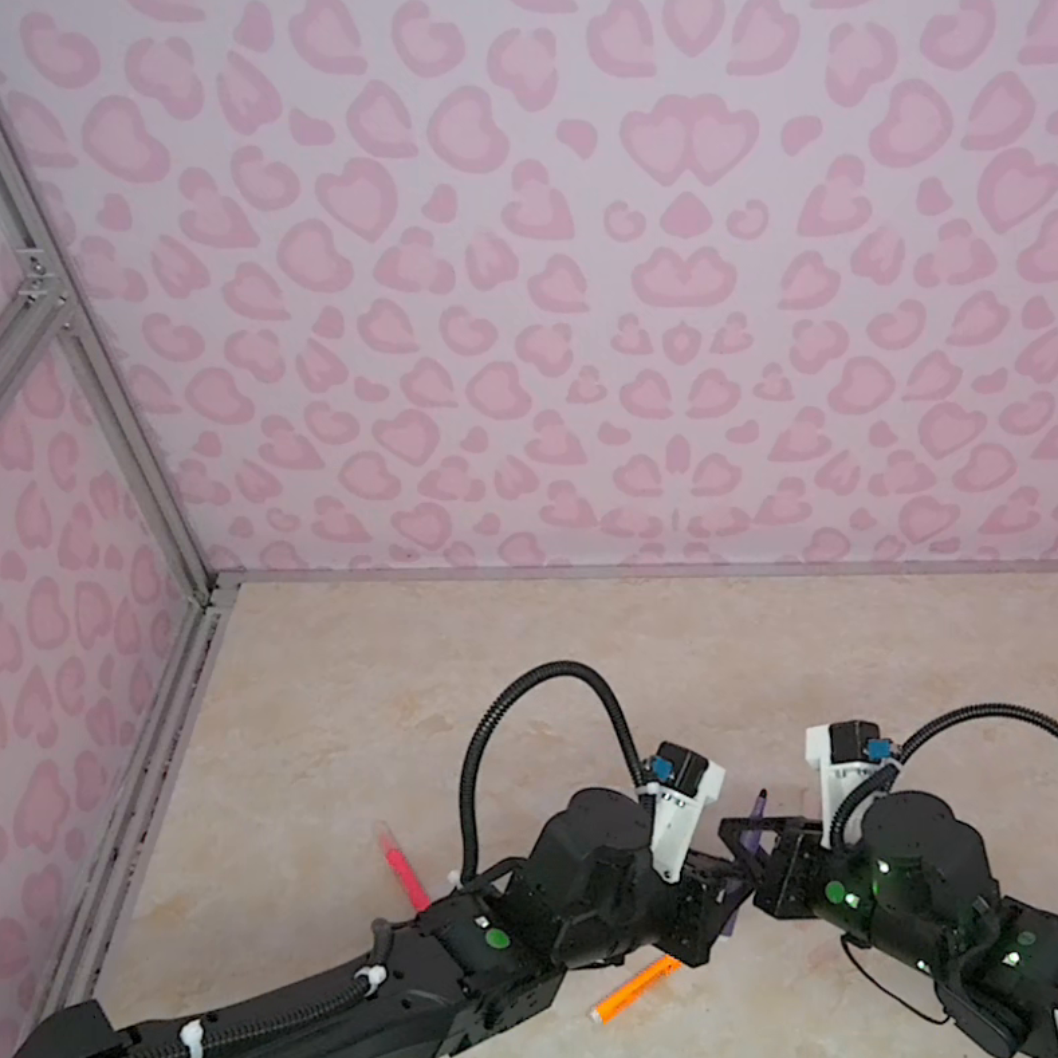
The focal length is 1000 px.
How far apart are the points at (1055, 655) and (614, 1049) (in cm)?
67.6
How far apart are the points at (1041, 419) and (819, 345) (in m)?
0.27
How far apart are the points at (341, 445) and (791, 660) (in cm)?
56.3
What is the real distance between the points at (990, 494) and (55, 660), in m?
1.03
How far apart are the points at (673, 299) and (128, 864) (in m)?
0.79
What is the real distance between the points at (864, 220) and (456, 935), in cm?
74.4
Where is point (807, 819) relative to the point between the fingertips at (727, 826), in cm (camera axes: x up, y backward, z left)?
1.7, 7.5, -5.0
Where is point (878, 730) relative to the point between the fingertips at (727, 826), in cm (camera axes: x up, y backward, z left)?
8.1, 6.4, -10.4
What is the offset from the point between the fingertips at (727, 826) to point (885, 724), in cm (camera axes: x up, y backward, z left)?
8.5, 6.8, -10.8
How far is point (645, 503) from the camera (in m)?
1.19
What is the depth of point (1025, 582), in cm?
122.8
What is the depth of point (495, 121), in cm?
87.9
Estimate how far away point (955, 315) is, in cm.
101.6
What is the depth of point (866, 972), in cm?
69.6
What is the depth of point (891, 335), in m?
1.03
